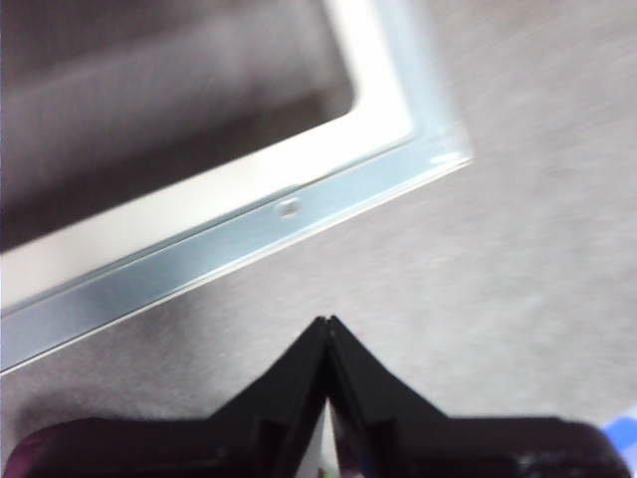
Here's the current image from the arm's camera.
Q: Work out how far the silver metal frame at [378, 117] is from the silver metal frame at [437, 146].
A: 3.1 centimeters
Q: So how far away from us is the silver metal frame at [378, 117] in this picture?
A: 20.4 centimeters
